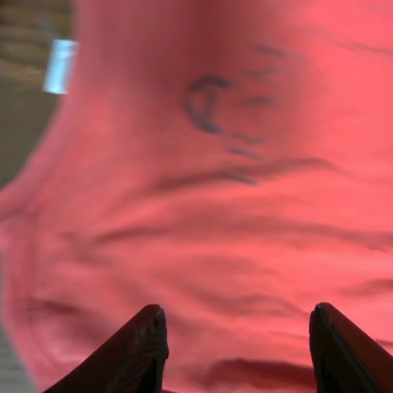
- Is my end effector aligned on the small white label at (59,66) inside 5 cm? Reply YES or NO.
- NO.
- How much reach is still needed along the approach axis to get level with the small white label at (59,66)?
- The small white label at (59,66): 6 in.
